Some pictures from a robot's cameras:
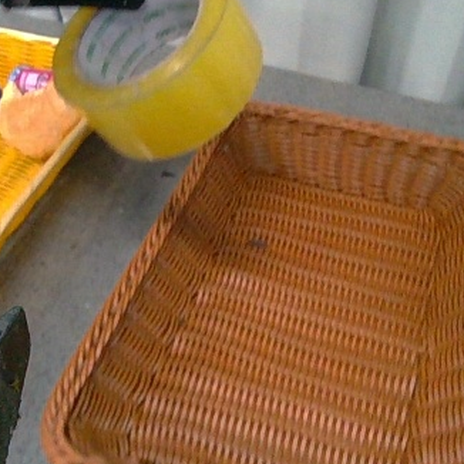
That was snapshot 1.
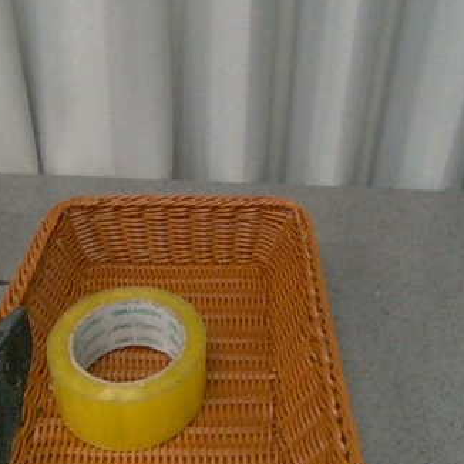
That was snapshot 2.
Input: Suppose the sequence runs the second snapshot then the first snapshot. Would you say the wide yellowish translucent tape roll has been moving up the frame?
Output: yes
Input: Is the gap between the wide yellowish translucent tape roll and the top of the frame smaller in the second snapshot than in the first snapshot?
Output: no
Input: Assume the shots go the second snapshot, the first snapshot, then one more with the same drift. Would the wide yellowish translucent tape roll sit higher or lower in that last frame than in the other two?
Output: higher
